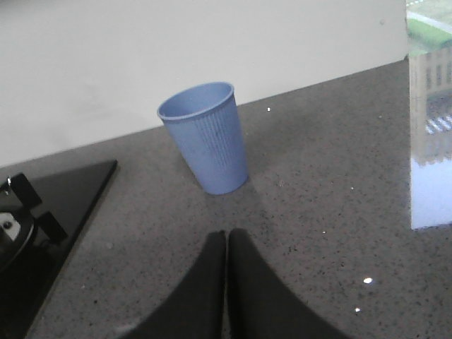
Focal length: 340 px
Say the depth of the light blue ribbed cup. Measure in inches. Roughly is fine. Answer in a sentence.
From the lens, the light blue ribbed cup is about 12 inches away.

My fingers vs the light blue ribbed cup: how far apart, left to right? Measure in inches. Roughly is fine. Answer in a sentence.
In the left-right direction, the light blue ribbed cup is displaced from the claw by 1 inch left.

